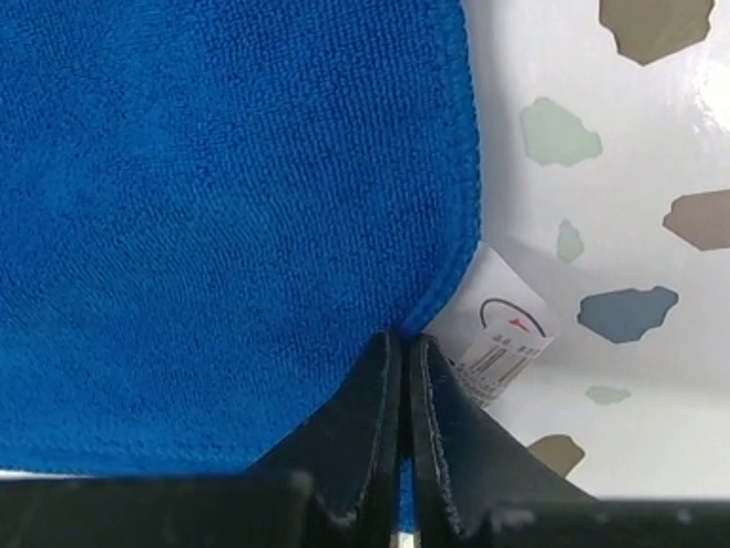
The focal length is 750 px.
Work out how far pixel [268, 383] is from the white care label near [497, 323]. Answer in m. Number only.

0.055

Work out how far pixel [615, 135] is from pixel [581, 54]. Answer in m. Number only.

0.015

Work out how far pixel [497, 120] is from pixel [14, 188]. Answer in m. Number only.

0.102

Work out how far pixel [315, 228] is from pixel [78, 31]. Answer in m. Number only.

0.056

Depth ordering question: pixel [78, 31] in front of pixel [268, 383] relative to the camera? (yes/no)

Yes.

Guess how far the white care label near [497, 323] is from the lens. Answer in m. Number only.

0.151

